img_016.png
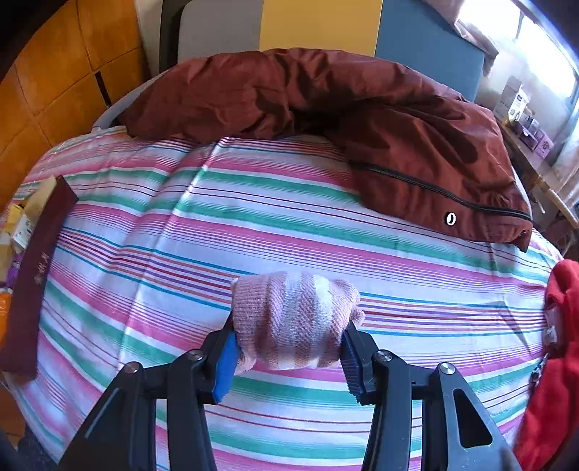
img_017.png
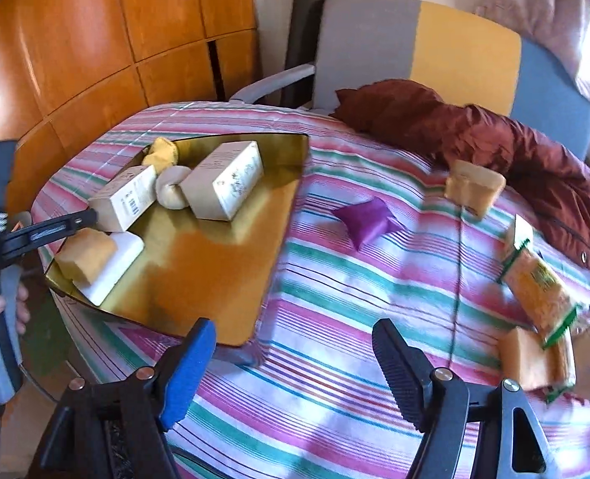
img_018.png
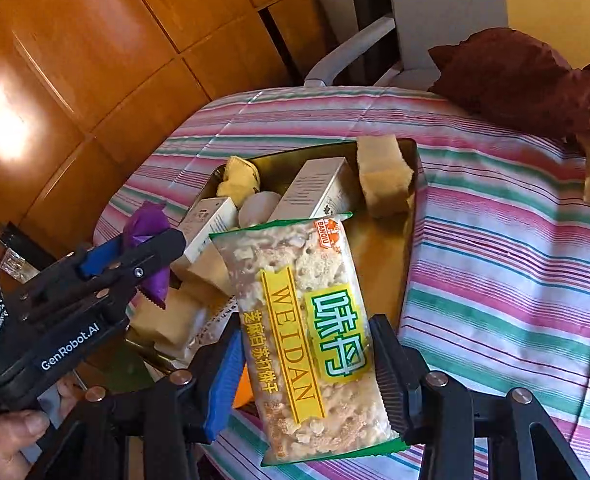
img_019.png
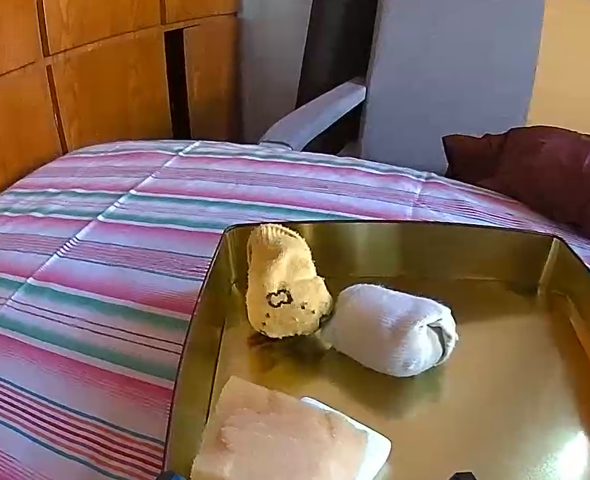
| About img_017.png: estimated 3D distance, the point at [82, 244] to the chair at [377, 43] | 998 millimeters |
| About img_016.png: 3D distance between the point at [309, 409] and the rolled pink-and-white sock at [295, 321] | 84 millimeters |
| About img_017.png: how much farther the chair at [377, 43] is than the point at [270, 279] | 509 millimeters |
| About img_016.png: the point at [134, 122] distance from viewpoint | 221 millimeters |
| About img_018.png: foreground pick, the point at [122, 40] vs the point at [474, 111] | the point at [474, 111] |
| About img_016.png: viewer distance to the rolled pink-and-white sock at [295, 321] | 94 millimeters |
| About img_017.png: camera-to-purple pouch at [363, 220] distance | 244 millimeters |
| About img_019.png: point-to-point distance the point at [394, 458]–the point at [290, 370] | 87 millimeters |
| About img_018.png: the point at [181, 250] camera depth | 169 millimeters |
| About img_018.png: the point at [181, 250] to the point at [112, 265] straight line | 45 millimeters |
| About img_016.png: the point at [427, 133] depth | 171 millimeters |
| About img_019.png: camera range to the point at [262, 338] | 298 millimeters |
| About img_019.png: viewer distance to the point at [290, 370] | 272 millimeters |
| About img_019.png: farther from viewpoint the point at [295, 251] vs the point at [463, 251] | the point at [463, 251] |
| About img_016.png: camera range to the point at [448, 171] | 177 millimeters |
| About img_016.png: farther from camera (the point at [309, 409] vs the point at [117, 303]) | the point at [117, 303] |
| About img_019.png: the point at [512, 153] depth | 550 millimeters |
